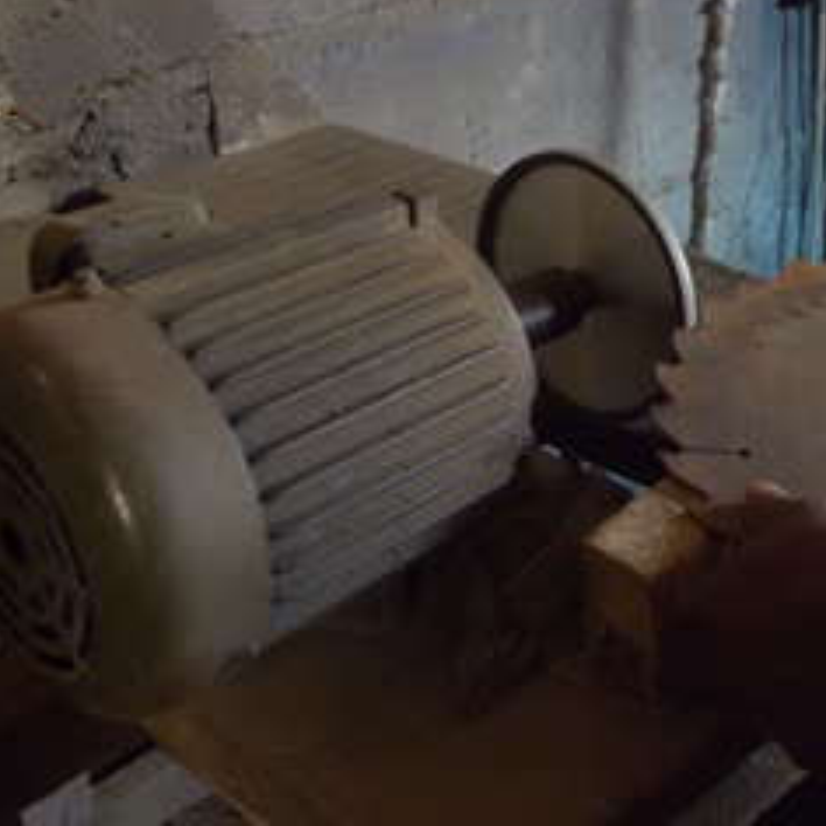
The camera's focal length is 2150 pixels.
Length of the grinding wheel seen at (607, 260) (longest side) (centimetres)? 16.7
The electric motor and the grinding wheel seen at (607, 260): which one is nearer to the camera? electric motor
